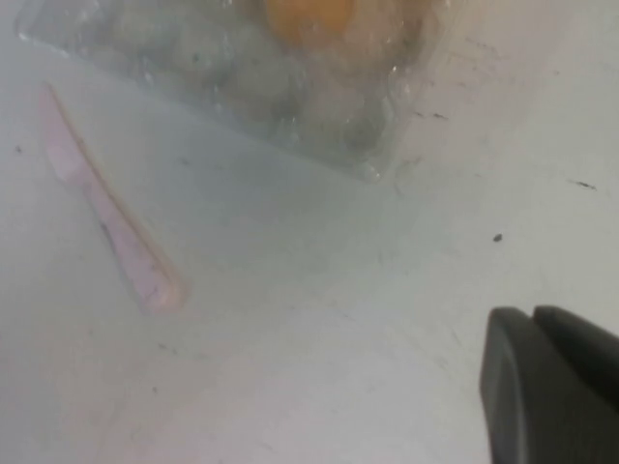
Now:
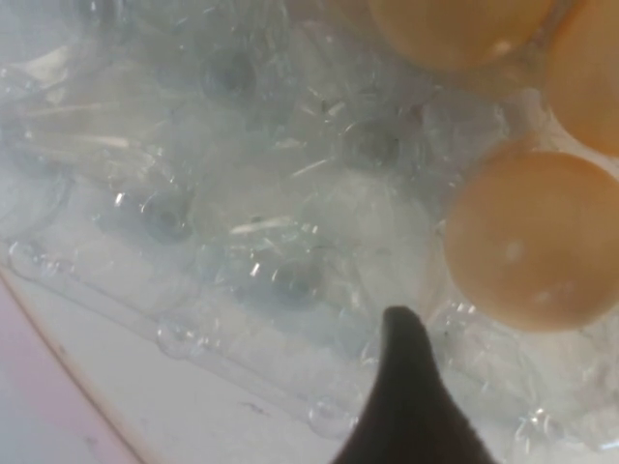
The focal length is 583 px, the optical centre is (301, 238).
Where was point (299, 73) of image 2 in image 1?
out of view
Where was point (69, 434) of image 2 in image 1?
[78, 195]
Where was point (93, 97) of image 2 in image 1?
out of view
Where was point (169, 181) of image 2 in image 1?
[154, 33]
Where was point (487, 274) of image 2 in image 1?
out of view
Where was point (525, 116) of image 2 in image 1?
out of view
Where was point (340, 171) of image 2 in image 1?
[239, 15]
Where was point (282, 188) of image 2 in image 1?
[210, 28]
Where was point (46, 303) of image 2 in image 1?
[80, 112]
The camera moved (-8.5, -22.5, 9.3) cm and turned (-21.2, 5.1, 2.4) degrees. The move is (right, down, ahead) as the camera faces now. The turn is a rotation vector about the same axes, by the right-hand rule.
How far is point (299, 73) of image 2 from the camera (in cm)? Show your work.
Same point in image 1: out of view, so can't triangulate
Depth by eye ≈ 17.3 cm
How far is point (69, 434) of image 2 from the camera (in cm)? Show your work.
Same point in image 1: (78, 195)
Lens distortion: small
Corrected for the turn = (78, 195) rotated by (21.2, -5.1, -2.4) degrees = (-18, -34)
Shift in y = -34 − 434 = -468 px
Pixels from centre = -34 − 238 = -272 px
Depth = (focal length × move down − pixels from centre × move ahead) ÷ shift = (583 × (-22.5) − (-272) × 9.3) ÷ (-468) = (-13117.5 − (-2529.6)) ÷ (-468) = -10587.9 ÷ (-468) = 22.6 cm
